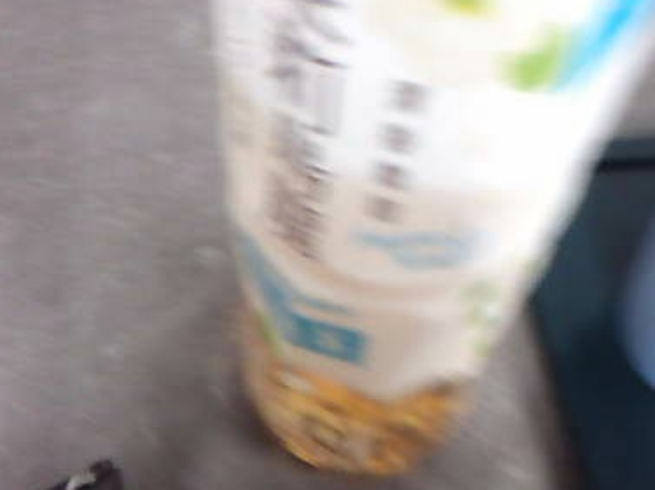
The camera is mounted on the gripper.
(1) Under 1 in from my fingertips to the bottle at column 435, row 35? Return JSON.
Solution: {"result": false}
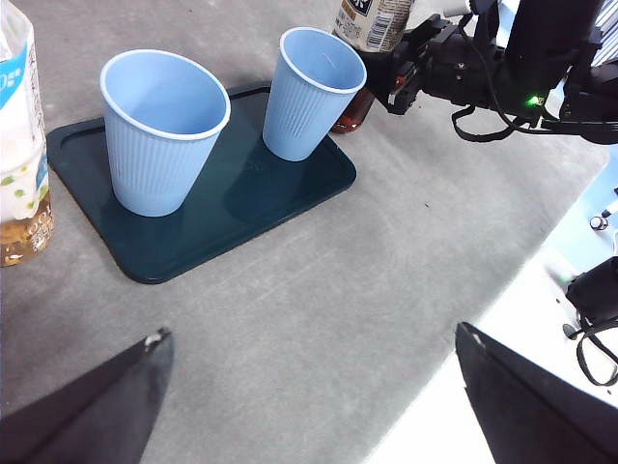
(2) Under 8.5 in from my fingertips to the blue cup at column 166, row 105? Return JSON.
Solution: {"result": false}
